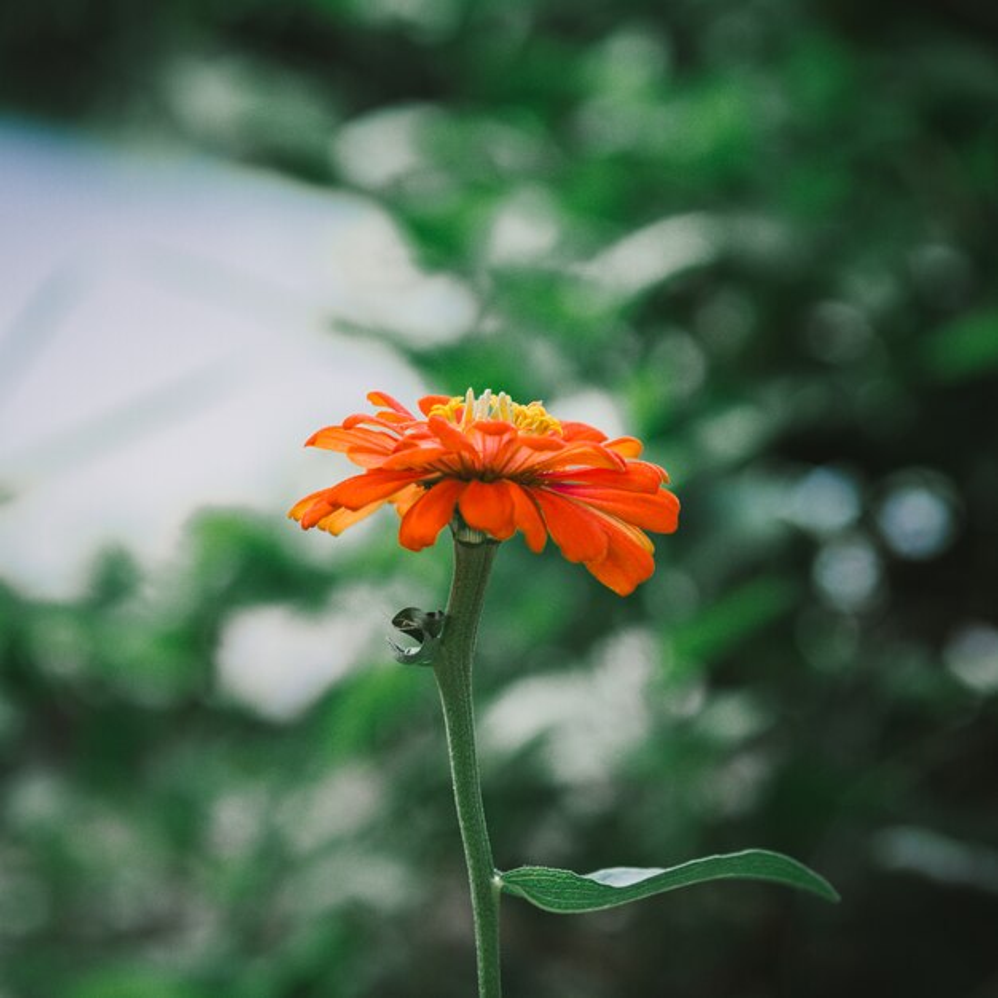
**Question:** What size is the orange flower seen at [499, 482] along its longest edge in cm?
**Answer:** about 5.9 cm

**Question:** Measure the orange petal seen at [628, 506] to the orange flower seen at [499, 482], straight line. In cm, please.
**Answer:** about 2.2 cm

